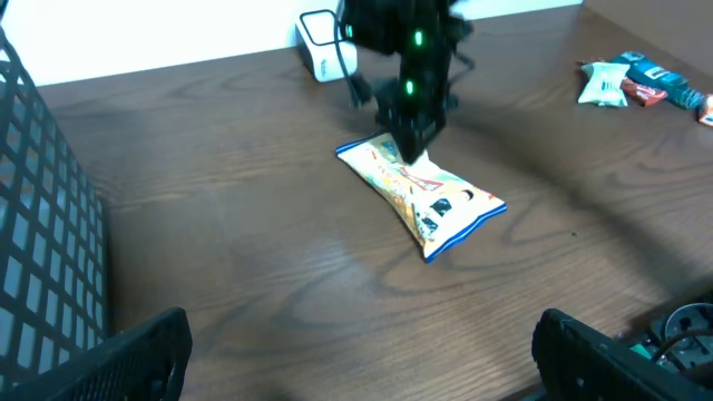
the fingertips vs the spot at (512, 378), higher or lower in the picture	higher
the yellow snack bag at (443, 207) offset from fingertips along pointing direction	36.1 centimeters
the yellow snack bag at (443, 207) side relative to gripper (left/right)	right
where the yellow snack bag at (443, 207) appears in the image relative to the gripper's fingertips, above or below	above
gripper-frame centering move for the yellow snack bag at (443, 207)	11.2 centimeters to the right; 15.0 centimeters down
